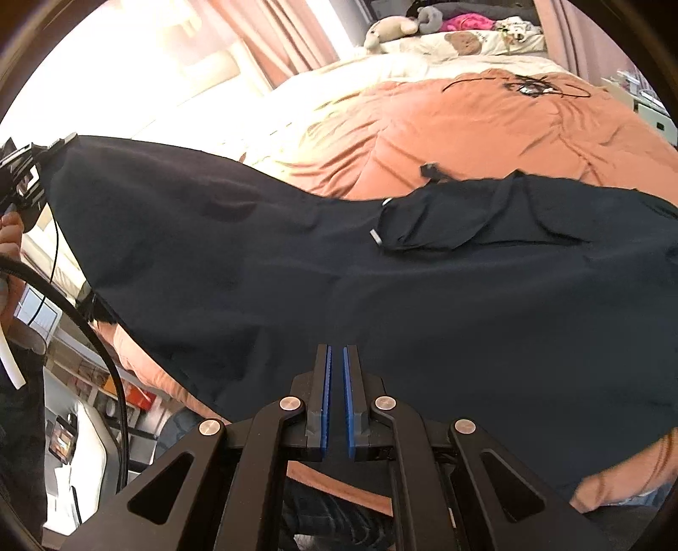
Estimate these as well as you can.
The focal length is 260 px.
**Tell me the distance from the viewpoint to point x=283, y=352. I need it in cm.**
24.6 centimetres

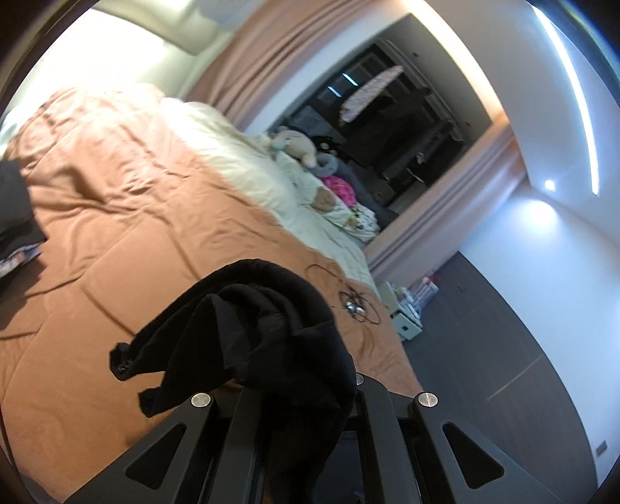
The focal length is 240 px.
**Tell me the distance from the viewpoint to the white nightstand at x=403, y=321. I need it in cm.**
175.9 centimetres

